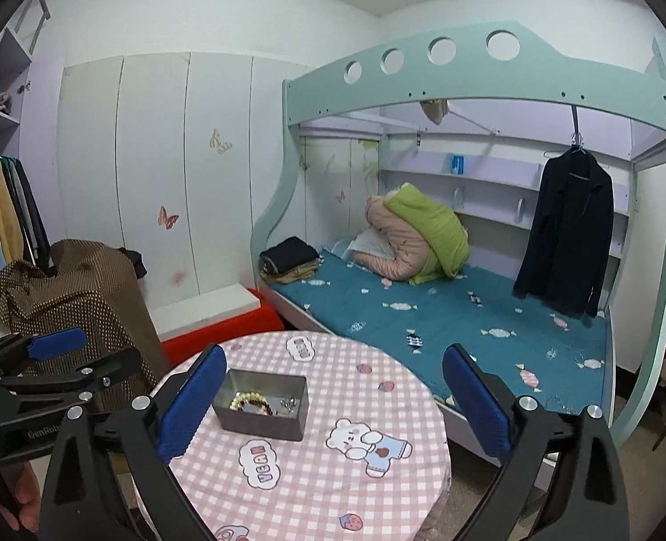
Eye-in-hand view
Query: How far back from the lens is the spot at pixel 297,290 (inches)? Reply in plain English.
Result: 57.7 inches or so.
Query: The spot at pixel 160,202 farther than the spot at pixel 434,93 by (inches)? Reply in plain English.
Result: Roughly 17.8 inches farther from the camera.
Query: Report the point-to-point distance between the spot at pixel 434,93 and the spot at pixel 297,290. In inches, please. Reply in plain English.
Result: Close to 45.4 inches.
Query: Say the depth of the spot at pixel 555,237. In inches, please. Reply in plain English.
Result: It's 41.9 inches away.
Query: How much extra depth does the spot at pixel 508,357 have over the spot at pixel 167,391 (inches)? Reply in plain English.
Result: Roughly 31.4 inches.
Query: Estimate depth: the spot at pixel 327,134. In inches, please. Reply in plain English.
Result: I'd estimate 67.8 inches.
